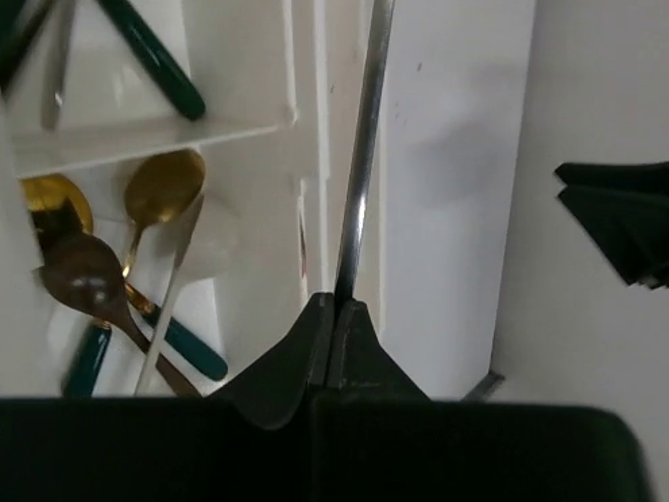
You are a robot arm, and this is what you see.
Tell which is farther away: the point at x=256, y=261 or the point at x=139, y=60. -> The point at x=256, y=261
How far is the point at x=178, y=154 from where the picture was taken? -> ~26.6 centimetres
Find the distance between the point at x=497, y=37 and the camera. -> ~57.4 centimetres
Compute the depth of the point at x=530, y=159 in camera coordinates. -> ~74.6 centimetres
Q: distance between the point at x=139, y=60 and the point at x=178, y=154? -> ~5.0 centimetres
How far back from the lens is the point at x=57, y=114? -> ~24.3 centimetres
